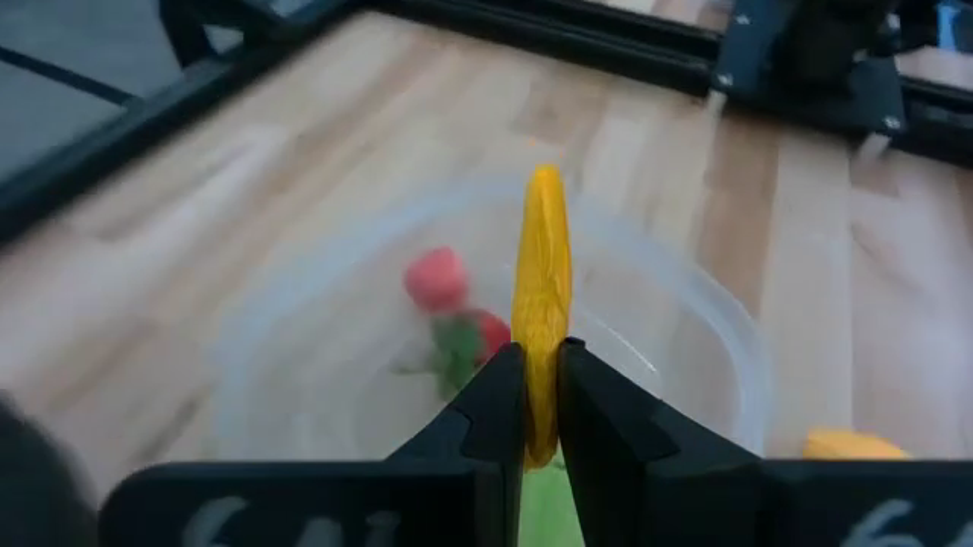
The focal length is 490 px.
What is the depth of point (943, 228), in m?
0.29
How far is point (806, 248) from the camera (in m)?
0.28
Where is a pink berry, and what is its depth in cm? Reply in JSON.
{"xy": [437, 280], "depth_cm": 21.8}
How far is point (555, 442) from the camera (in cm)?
10.0
